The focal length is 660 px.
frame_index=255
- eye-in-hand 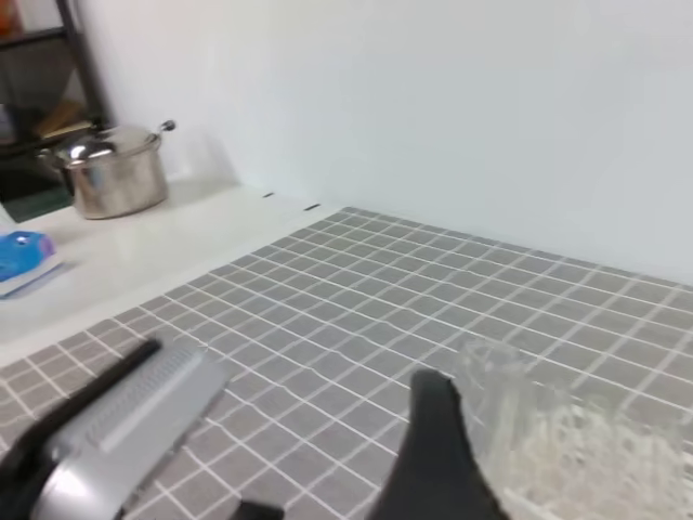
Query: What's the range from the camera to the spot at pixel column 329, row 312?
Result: The depth is 81 cm.
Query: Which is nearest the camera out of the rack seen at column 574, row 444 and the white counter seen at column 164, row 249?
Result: It looks like the rack is nearer.
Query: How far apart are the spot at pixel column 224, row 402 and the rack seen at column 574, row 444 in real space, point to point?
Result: Looks like 34 cm.
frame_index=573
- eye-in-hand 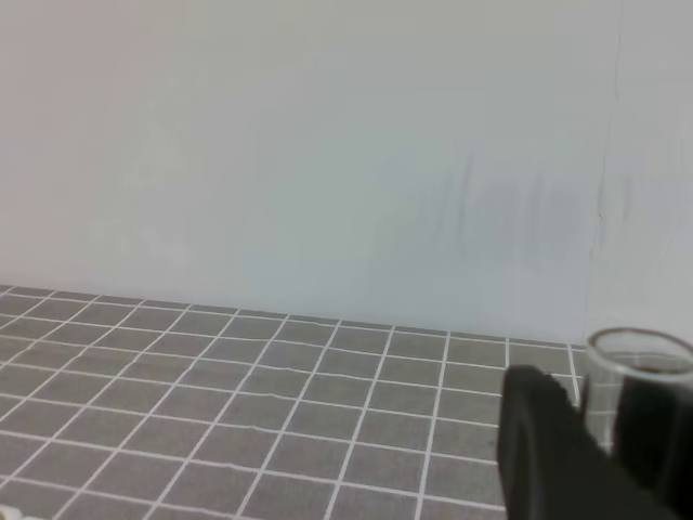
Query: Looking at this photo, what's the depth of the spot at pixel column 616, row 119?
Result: 48 cm.
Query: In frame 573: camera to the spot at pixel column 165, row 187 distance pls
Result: Its depth is about 59 cm.
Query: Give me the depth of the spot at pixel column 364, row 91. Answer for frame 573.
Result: About 52 cm.
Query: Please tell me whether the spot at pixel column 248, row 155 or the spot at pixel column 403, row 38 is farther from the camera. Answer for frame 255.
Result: It would be the spot at pixel column 248, row 155.
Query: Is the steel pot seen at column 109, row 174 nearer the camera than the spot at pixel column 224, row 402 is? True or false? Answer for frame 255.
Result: False
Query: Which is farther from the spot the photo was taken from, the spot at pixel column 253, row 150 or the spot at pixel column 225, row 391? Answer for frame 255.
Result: The spot at pixel column 253, row 150 is the more distant one.
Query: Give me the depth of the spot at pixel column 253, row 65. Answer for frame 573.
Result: Looks like 53 cm.
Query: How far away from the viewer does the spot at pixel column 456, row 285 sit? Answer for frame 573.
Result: About 56 cm from the camera.
